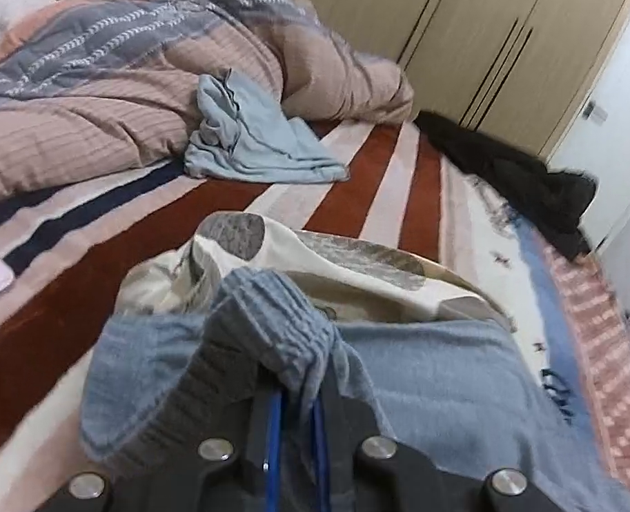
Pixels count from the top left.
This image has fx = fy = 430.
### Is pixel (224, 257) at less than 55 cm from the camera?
yes

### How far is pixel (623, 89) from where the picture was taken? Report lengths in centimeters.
205.2

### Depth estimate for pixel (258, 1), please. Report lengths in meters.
0.702

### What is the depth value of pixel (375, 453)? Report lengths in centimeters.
7.5

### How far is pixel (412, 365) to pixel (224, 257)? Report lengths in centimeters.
14.5

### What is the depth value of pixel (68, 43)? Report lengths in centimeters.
51.2

